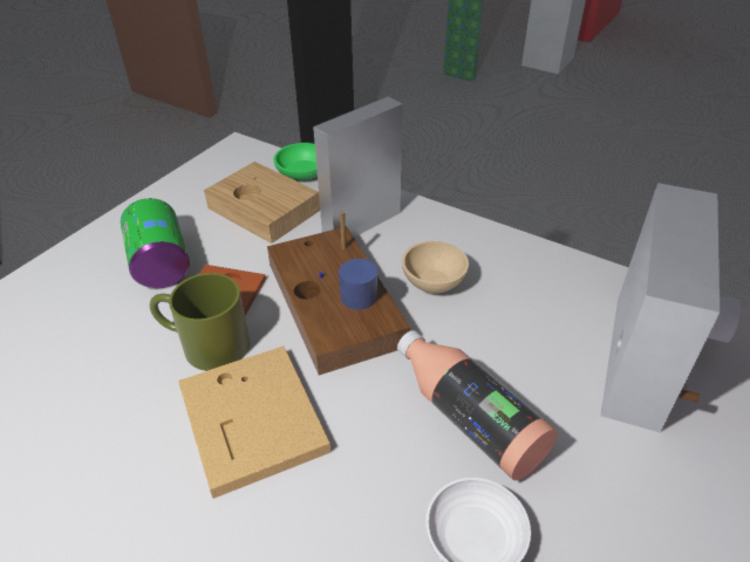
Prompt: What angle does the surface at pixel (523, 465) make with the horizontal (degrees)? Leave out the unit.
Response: 89

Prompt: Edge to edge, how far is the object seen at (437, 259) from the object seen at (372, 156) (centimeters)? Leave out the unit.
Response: 10.1

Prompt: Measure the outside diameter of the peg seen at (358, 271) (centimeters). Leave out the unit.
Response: 4.5

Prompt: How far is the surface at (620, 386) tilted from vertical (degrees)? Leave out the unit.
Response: 0

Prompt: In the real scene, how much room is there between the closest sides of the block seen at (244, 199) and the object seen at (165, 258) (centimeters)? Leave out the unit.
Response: 6.7

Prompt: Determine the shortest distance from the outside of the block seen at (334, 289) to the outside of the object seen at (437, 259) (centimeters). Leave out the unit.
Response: 3.3

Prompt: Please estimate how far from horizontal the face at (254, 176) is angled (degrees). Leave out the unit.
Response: 0

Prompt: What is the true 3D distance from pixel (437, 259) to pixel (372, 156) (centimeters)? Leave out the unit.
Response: 16.2

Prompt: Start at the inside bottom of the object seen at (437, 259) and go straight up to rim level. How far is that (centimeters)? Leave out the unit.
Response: 3.2

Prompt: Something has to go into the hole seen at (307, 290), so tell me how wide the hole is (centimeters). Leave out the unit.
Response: 3.3

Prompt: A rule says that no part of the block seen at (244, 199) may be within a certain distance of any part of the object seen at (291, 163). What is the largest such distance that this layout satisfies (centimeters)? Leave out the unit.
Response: 1.3

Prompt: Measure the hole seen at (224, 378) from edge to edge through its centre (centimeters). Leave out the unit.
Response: 1.7

